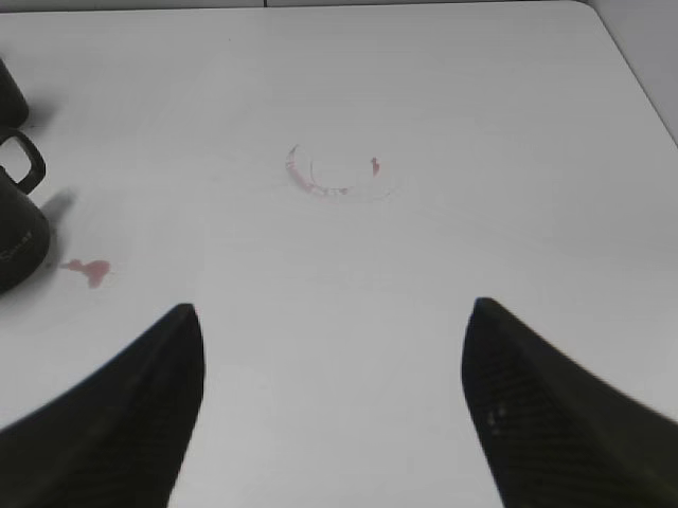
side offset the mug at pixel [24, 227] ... left: 21.6 cm
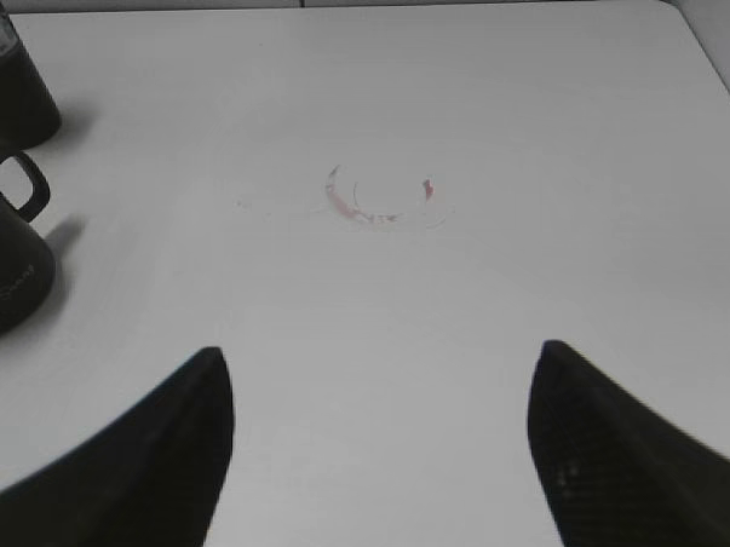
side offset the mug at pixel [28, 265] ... left: 21.7 cm
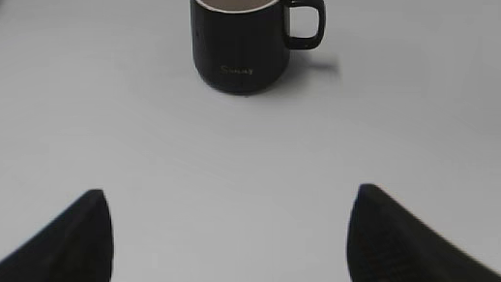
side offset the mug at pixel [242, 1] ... right: 1.6 cm
